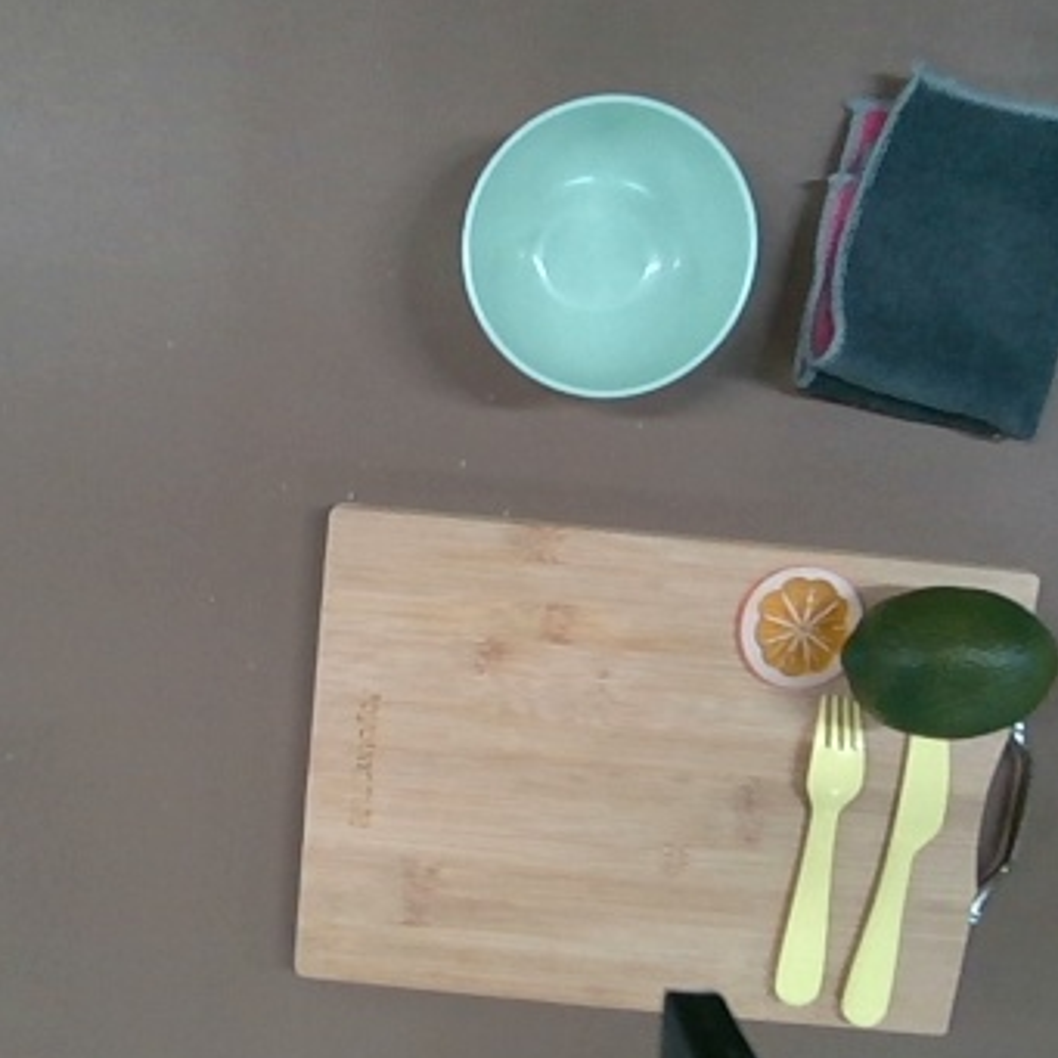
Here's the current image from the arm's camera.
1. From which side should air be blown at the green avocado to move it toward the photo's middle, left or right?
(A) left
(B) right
B
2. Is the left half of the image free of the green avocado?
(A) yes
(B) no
A
